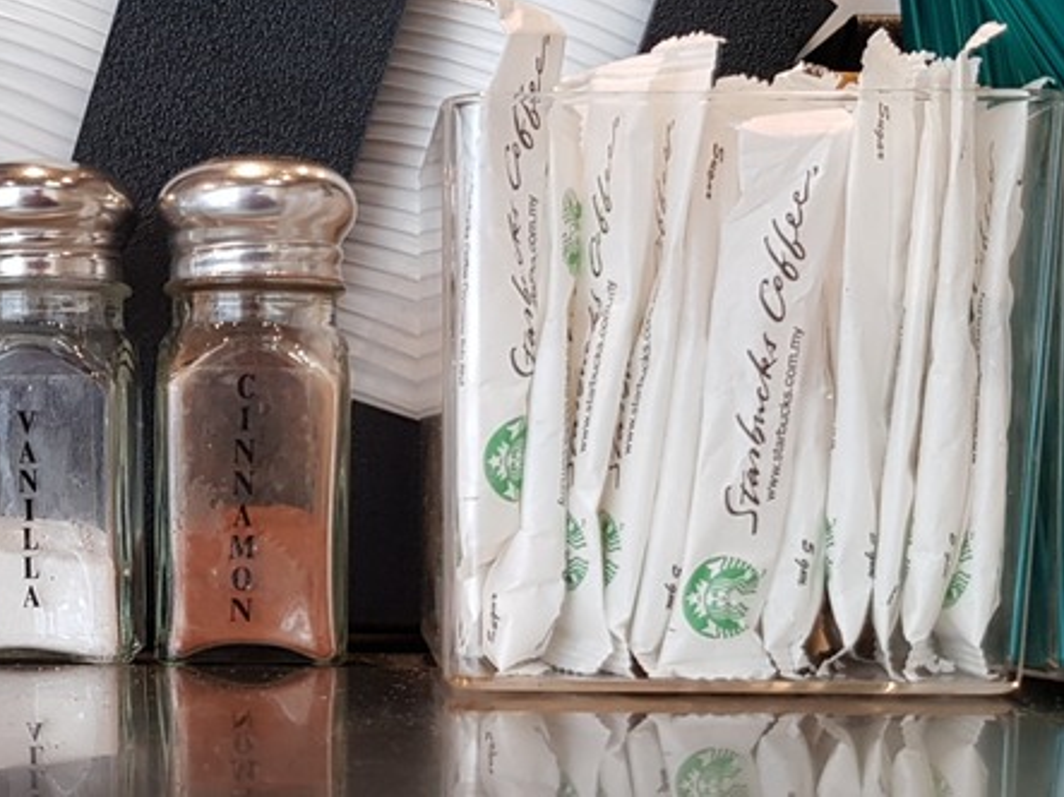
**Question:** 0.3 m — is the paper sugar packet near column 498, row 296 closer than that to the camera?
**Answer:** no

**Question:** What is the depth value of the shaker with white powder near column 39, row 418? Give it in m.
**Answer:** 0.492

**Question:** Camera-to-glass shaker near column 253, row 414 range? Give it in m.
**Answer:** 0.493

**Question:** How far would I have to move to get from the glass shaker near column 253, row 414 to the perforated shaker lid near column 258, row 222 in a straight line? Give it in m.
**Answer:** 0.040

